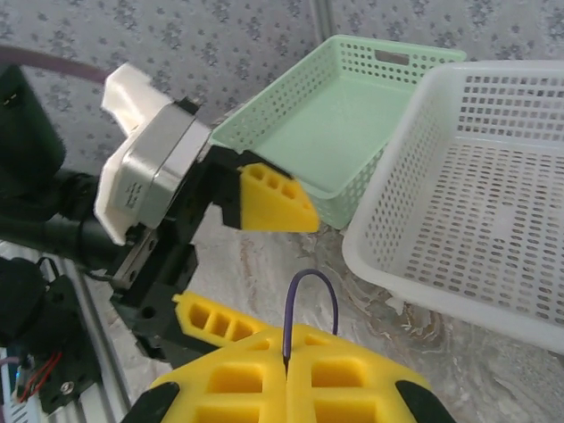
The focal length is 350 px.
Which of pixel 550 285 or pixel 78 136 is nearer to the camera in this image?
pixel 550 285

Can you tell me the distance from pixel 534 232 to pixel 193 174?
1.263ft

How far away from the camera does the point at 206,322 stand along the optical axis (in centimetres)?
17.1

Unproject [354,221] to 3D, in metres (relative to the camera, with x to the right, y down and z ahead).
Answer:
(0.071, 0.010, 0.339)

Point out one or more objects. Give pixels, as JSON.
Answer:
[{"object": "dark purple cable", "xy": [289, 311]}]

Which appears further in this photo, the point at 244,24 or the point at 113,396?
the point at 244,24

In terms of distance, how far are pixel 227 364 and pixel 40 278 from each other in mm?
443

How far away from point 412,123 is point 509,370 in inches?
10.88

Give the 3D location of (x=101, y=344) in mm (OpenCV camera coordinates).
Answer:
(-235, 174, 450)

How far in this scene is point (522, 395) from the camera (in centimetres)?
30.4

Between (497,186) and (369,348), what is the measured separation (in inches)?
10.36

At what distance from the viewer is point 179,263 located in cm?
21.4

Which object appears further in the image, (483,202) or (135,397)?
(483,202)

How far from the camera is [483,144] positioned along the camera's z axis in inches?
19.27

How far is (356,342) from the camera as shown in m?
0.37

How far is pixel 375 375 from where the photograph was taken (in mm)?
65

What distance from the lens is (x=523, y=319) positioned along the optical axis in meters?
0.25

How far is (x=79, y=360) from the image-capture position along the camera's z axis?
1.414ft
